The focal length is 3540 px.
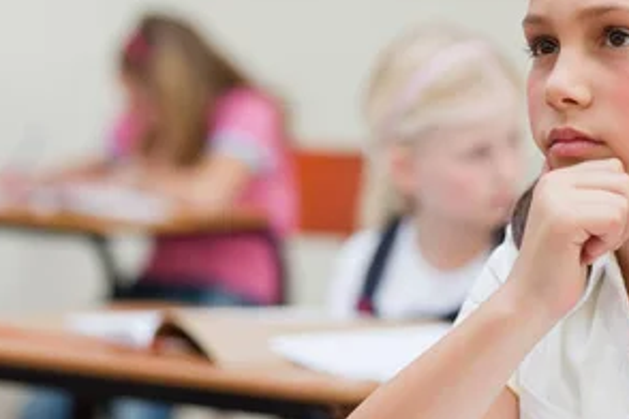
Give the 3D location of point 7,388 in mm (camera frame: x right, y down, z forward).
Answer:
(-766, 446, 8840)

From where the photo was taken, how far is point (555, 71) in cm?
245

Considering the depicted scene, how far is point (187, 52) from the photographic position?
27.8 feet

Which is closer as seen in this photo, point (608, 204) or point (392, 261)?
point (608, 204)

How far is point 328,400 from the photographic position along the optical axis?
13.5 feet

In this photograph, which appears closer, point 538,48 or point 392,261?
point 538,48

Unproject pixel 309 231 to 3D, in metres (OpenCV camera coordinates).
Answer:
(-0.01, 0.05, 8.43)

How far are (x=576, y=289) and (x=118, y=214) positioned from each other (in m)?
5.33

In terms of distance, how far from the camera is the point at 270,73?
948cm

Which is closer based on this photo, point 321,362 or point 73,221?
point 321,362

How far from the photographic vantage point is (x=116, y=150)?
342 inches

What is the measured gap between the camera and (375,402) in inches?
103

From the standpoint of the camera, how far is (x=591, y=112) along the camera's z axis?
2461mm

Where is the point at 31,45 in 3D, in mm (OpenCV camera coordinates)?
(-696, -402, 8711)

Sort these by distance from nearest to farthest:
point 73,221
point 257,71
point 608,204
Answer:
point 608,204
point 73,221
point 257,71

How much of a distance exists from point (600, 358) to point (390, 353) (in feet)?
5.56

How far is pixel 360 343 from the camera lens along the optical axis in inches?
177

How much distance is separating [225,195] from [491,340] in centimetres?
577

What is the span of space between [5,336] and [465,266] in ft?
2.53

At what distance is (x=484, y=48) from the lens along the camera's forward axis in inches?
214

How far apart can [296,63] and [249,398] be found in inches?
210

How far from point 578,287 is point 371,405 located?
201 mm

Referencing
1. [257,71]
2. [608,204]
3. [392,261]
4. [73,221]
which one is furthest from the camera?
[257,71]
